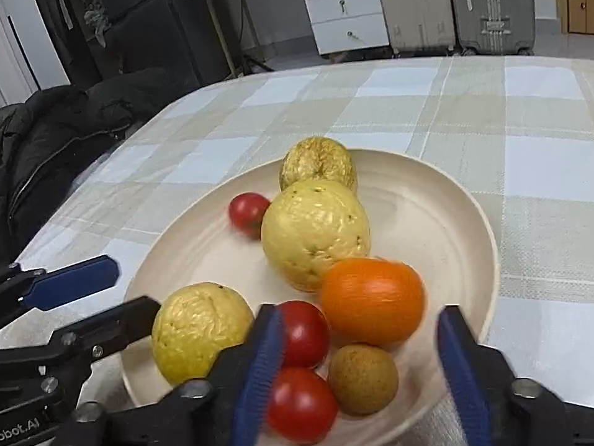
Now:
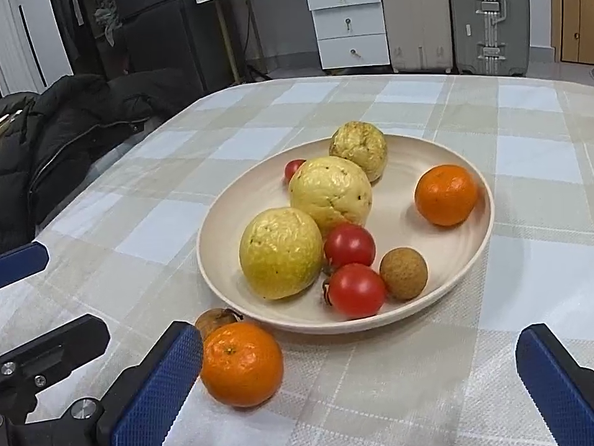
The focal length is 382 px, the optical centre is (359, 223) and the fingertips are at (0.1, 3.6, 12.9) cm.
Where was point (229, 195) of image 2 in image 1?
[166, 243]
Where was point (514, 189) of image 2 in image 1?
[528, 219]
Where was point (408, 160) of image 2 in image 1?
[386, 183]
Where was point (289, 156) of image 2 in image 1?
[239, 185]
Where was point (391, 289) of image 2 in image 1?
[344, 403]
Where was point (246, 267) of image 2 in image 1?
[160, 370]
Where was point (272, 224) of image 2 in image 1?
[179, 319]
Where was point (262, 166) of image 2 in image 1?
[209, 199]
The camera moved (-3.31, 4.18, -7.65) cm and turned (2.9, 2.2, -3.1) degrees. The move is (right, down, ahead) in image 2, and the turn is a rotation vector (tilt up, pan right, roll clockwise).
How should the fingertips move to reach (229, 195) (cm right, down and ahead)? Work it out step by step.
Same point in image 1: (166, 243)
Lens distortion: too large to triangulate
Depth ≈ 29.1 cm
Right of the camera ≈ -10.3 cm
Down from the camera ≈ -2.2 cm
From the fingertips = (right, down, depth) - fingertips = (-10.3, -2.2, 29.1) - (0.1, 3.6, 12.9) = (-10.4, -5.8, 16.2) cm
Would closing now pinch that exact spot? no
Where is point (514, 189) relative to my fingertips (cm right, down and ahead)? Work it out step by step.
Same point in image 1: (528, 219)
Lens distortion: significant, but it mostly cancels in the depth
Without the rotation = (528, 219) rotated by (-2.9, -2.2, 3.1) degrees = (510, 247)
Shift in y = 247 - 189 = 58 px
Pixels from centre = 247 - 223 = 24 px
Depth = (focal length * move down - pixels from centre * move ahead) / shift = (382 * 4.18 - 24 * (-7.65)) / 58 = (1596.76 - (-183.6)) / 58 = 1780.36 / 58 = 30.7 cm
Right of the camera ≈ 13.2 cm
Down from the camera ≈ -2.9 cm
From the fingertips = (right, down, depth) - fingertips = (13.2, -2.9, 30.7) - (0.1, 3.6, 12.9) = (13.1, -6.5, 17.8) cm
Would closing now pinch that exact spot? no
